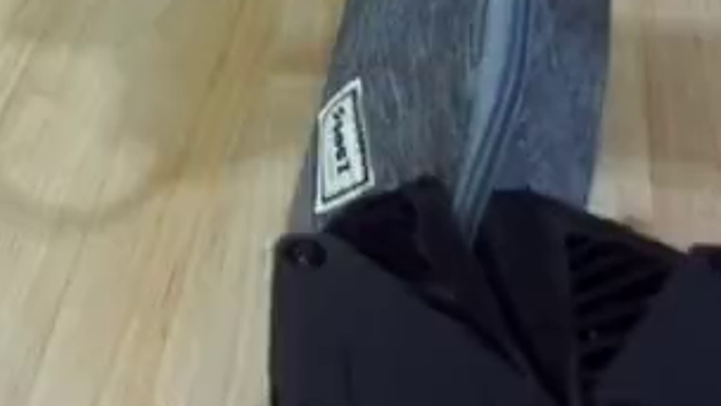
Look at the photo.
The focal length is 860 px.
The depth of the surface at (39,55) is 12.4 inches.
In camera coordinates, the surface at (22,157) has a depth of 11.3 inches.
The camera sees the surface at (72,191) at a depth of 11.1 inches.
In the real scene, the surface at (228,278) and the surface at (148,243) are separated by 1.2 inches, point to point.
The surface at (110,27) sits 12.9 inches from the camera.
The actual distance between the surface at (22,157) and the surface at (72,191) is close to 0.9 inches.
